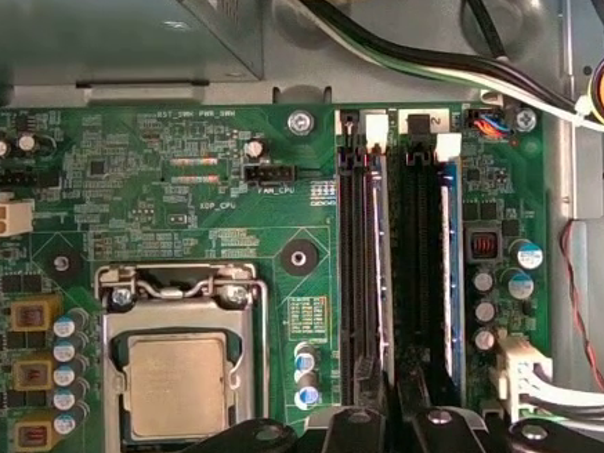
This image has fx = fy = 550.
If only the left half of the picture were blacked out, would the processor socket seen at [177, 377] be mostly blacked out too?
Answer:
yes
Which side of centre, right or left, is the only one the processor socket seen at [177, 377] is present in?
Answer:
left
